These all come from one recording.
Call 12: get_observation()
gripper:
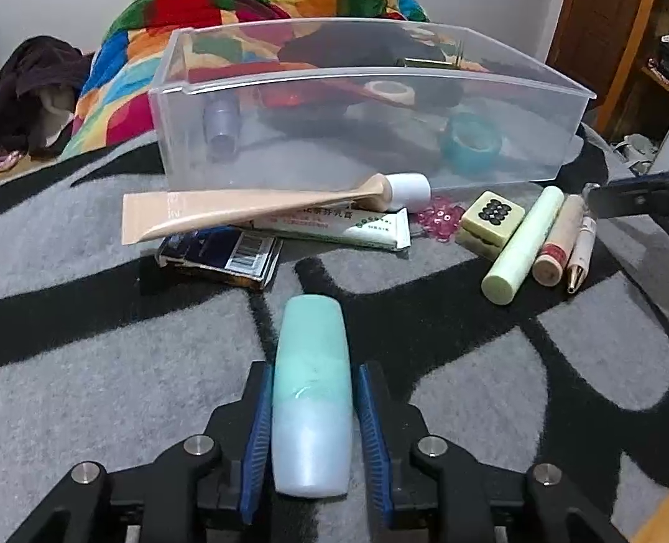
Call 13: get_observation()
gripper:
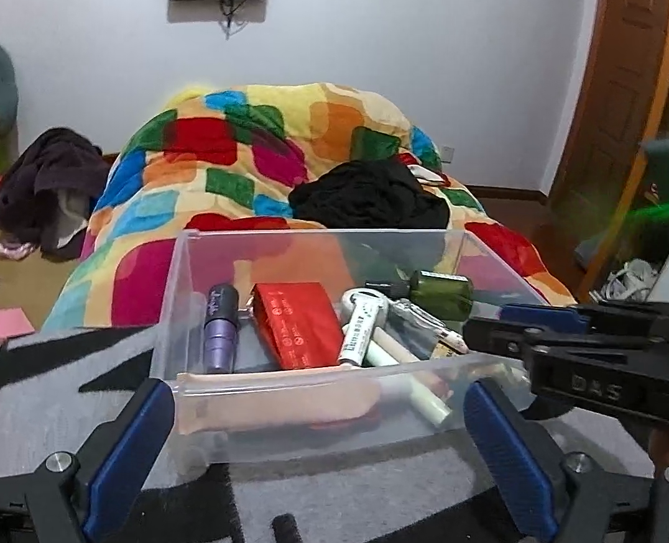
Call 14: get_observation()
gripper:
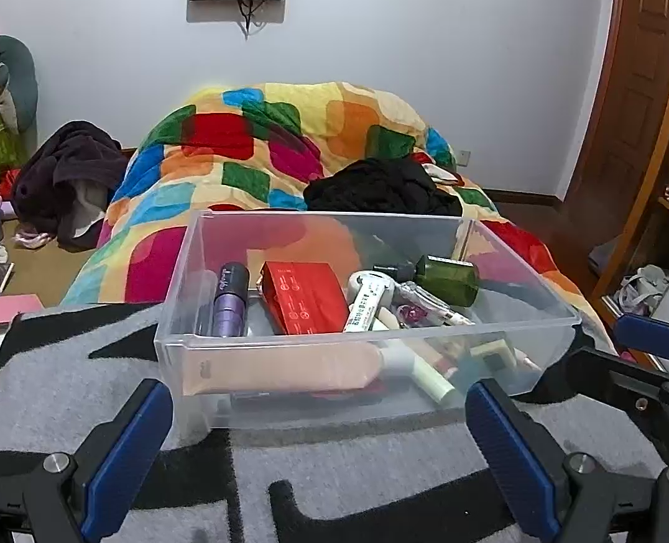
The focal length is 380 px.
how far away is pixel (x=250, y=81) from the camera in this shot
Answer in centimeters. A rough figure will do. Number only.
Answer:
153
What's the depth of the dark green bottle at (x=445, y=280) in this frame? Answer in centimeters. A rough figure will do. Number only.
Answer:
32
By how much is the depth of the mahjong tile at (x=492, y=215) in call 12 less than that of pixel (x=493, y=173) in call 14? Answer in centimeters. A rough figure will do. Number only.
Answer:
195
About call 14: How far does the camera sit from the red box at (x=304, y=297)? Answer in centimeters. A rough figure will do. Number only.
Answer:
28
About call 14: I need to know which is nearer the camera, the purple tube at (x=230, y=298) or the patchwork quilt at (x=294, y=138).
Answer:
purple tube
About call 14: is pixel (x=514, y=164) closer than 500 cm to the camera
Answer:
yes
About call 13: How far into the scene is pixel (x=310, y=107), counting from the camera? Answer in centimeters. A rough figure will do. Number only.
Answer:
85
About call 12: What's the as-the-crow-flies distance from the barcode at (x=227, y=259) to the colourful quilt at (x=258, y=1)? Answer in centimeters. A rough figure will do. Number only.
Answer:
80
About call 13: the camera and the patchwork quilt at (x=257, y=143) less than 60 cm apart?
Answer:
no
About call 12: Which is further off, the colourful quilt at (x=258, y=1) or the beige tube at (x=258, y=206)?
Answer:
colourful quilt
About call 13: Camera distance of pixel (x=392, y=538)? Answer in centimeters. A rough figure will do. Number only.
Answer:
17
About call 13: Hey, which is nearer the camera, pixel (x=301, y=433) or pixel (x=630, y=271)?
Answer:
pixel (x=301, y=433)
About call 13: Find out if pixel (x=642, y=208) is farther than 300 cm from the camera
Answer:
no
